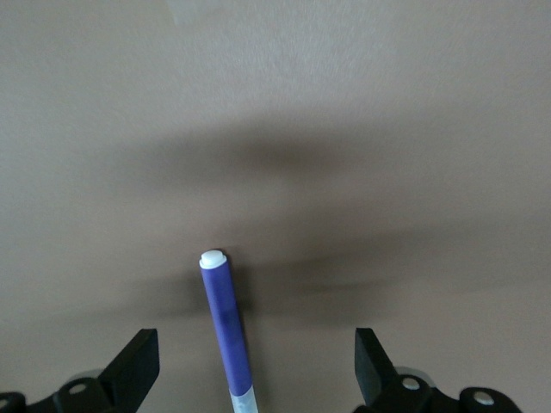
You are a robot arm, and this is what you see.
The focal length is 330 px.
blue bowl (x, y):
Not visible
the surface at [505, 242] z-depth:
188 mm
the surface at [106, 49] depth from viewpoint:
159 mm
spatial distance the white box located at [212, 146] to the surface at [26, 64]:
Can't see any white box
